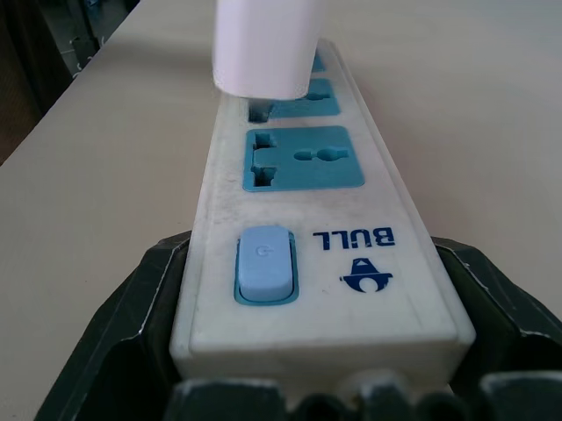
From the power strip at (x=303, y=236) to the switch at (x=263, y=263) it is 1.3 cm.
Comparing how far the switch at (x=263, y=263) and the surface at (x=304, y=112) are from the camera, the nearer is the switch at (x=263, y=263).
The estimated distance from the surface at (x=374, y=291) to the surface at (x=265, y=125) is 6.8 cm.
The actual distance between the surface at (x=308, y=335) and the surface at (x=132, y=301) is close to 3.3 cm.
